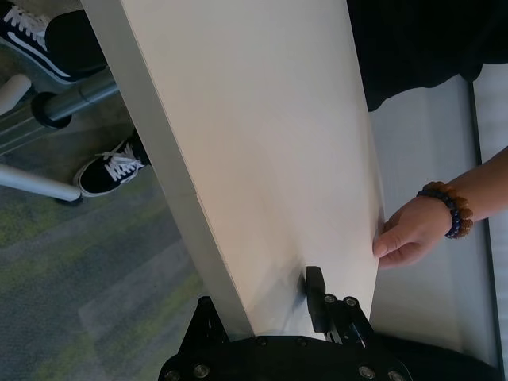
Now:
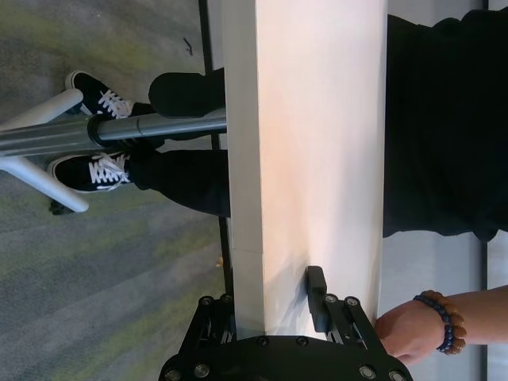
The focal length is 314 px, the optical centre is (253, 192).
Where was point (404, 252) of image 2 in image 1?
[408, 173]
